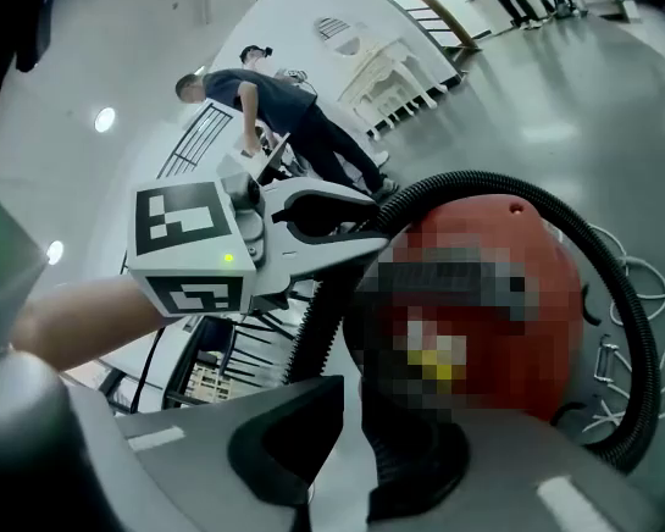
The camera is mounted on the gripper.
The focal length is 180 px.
1. Need depth of the point at (339, 198) from the camera.
18.0 centimeters.
2. Is the distance from the camera to the point at (281, 254) greater than the distance to the point at (223, 150)?
No.
3. Please report the distance between the lens and the point at (231, 256).
11.2 centimeters.
4. Camera distance of the point at (328, 253)?
14.8 centimeters.
